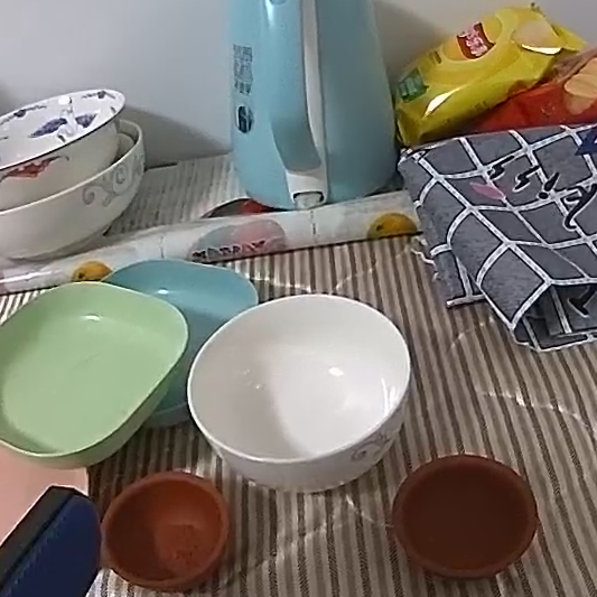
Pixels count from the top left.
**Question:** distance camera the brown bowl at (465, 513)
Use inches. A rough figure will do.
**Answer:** 14 in

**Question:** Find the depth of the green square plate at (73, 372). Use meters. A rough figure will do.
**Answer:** 0.41 m

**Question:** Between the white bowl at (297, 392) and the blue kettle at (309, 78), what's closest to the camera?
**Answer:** the white bowl

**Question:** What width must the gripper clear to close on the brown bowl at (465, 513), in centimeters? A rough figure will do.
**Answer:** 7 cm

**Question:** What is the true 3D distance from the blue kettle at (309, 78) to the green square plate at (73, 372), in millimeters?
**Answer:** 263 mm

